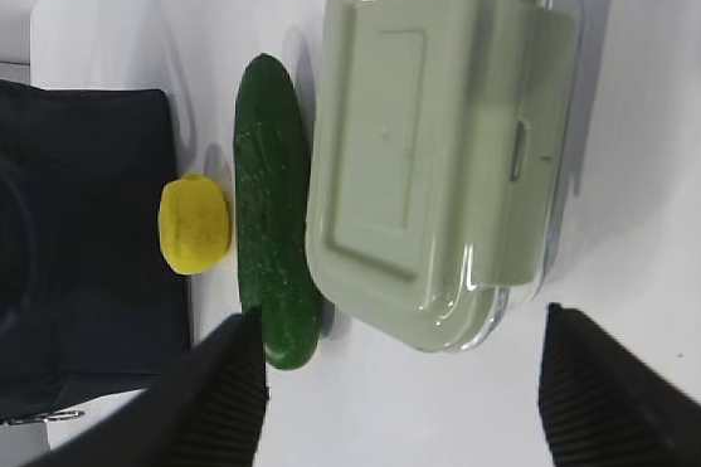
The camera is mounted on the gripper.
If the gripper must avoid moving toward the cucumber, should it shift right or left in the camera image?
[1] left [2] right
2
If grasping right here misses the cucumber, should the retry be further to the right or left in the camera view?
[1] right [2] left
2
